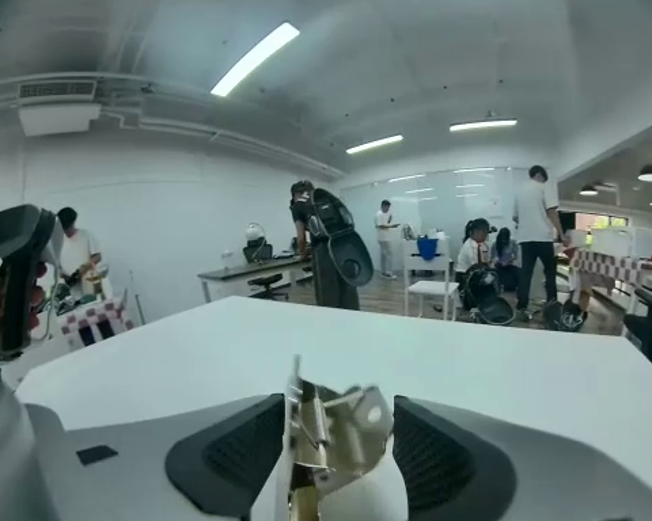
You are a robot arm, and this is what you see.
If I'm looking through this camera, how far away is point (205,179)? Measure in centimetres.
roughly 304.3 cm
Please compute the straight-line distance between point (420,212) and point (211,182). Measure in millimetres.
roughly 4442 mm
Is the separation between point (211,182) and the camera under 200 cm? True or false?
false
